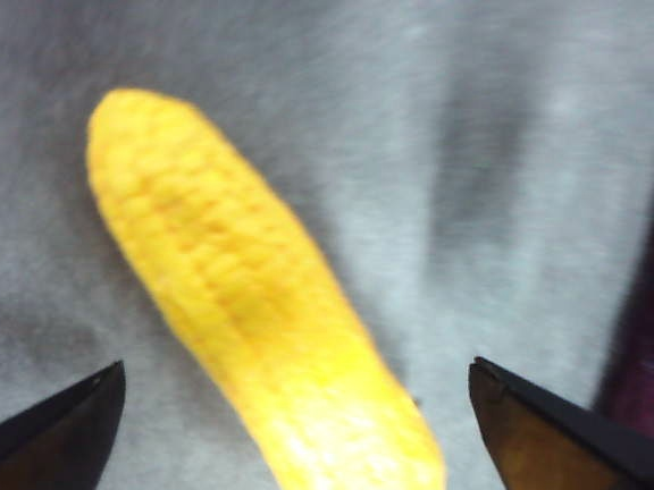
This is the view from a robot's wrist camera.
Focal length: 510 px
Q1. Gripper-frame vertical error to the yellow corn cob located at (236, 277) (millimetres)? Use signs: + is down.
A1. -31

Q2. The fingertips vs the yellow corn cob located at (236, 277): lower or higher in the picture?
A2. lower

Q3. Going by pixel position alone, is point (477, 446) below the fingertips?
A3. yes

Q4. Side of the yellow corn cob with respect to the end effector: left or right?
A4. left

